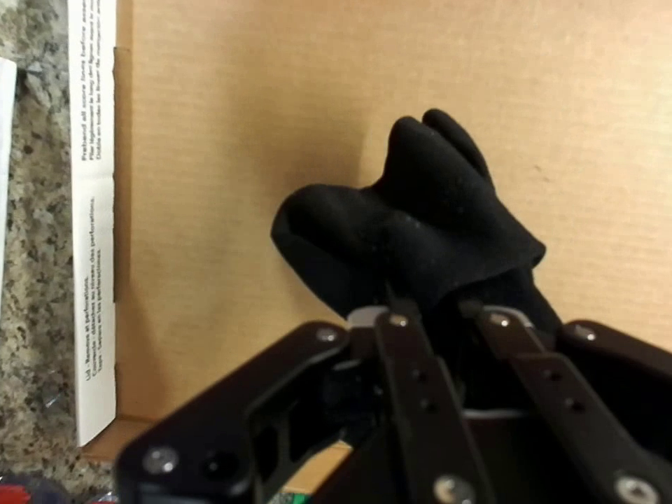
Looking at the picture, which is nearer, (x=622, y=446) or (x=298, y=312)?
(x=622, y=446)

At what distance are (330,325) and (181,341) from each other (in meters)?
0.23

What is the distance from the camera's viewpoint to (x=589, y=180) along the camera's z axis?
292mm

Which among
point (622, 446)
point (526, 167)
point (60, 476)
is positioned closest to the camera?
point (622, 446)

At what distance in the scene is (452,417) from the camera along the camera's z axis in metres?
0.09

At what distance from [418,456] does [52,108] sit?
0.31 metres

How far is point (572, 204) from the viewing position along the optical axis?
296 mm

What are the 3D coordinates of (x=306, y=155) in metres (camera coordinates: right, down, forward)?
(-0.017, -0.056, 0.297)

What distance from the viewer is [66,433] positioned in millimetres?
357

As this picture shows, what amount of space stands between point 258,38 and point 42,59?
127 mm

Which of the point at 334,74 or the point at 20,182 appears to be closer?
the point at 334,74

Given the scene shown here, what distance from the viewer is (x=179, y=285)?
0.32m

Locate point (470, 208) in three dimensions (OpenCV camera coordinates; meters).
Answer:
(0.046, -0.015, 0.178)

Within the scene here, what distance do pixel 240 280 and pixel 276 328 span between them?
0.04 metres

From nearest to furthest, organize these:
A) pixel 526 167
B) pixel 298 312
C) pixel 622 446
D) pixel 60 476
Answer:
1. pixel 622 446
2. pixel 526 167
3. pixel 298 312
4. pixel 60 476

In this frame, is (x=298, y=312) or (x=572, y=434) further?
(x=298, y=312)

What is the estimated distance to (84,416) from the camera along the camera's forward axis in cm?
30.9

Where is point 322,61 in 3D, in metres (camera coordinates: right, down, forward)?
(-0.008, -0.105, 0.283)

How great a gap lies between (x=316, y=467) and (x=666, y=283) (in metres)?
0.24

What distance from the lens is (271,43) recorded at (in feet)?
0.93

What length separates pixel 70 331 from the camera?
0.34m

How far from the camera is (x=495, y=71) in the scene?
0.28 m

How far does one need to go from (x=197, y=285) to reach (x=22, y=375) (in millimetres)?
144
